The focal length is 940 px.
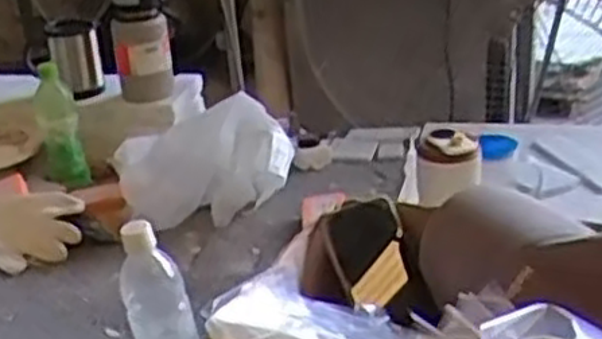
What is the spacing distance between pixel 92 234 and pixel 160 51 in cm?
35.8

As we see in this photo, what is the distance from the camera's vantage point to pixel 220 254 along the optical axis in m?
1.238

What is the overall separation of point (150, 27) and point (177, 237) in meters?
0.371

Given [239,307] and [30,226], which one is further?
[30,226]

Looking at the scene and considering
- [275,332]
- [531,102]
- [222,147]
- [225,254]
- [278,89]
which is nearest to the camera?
[275,332]

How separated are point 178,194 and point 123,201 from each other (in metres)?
0.086

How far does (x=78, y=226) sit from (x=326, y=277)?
0.506 meters

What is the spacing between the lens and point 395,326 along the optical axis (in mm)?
783

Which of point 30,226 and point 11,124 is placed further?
point 11,124

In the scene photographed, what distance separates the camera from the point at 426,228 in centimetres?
83.0

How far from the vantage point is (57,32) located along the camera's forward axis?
159.2cm

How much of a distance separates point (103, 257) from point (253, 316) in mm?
596

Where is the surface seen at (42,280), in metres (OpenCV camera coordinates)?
(-0.344, 0.148, 1.241)

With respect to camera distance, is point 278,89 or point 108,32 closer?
point 108,32

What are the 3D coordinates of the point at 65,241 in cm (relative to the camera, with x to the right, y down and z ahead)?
(-31.9, 9.8, 126.3)

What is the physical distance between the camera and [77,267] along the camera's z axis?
49.90 inches

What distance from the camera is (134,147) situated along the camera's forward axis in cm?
143.2

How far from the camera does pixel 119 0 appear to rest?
5.169 ft

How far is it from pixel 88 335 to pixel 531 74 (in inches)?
45.31

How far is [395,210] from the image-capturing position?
0.863m

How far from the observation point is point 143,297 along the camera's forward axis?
0.950 m

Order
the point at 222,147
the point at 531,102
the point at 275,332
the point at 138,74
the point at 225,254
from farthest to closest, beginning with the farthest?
the point at 531,102 → the point at 138,74 → the point at 222,147 → the point at 225,254 → the point at 275,332

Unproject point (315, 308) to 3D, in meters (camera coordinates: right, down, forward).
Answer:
(0.013, 0.120, 0.811)
